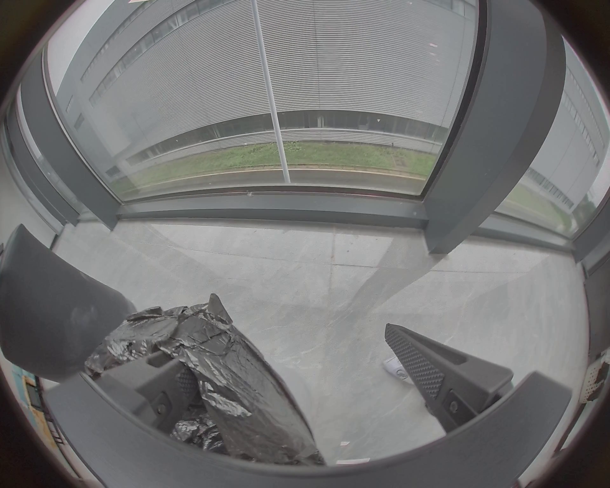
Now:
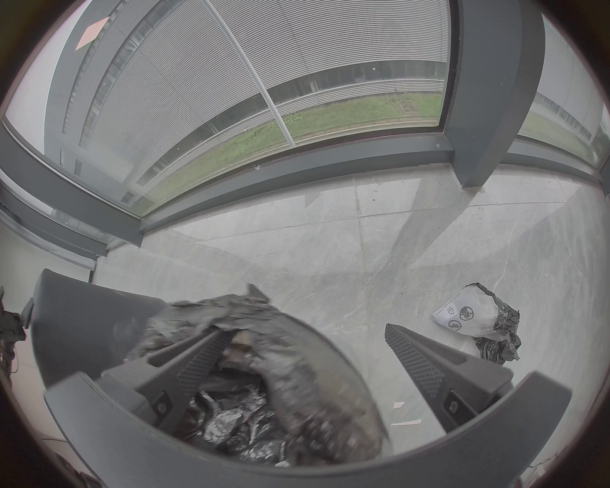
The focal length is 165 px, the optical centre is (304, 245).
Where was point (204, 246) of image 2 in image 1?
[178, 253]
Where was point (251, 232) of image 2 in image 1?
[228, 254]
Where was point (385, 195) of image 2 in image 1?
[358, 249]
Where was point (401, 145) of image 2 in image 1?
[383, 207]
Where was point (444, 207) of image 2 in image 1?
[409, 268]
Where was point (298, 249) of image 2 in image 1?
[270, 281]
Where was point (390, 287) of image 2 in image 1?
[348, 332]
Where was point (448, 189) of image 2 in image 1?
[416, 252]
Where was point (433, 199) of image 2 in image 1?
[400, 260]
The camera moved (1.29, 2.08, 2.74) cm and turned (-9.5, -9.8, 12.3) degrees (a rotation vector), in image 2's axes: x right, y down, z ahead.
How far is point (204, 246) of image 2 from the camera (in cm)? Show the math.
Match in image 1: (178, 253)
Lens distortion: too large to triangulate
Depth ≈ 48.5 cm
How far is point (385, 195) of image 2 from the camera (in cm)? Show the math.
Match in image 1: (358, 249)
Lens distortion: too large to triangulate
Depth ≈ 33.4 cm
